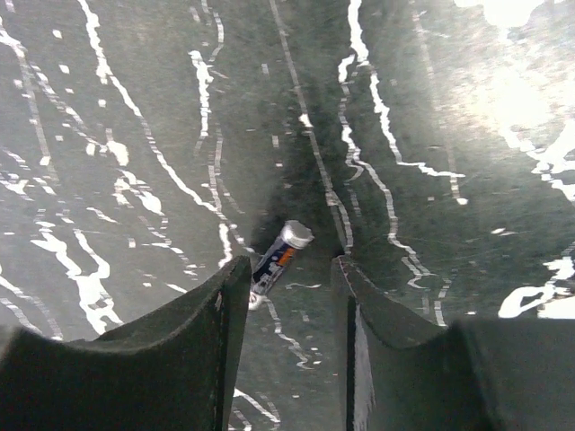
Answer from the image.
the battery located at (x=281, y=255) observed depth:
151 mm
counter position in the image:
(x=466, y=135)
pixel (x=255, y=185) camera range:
141 mm
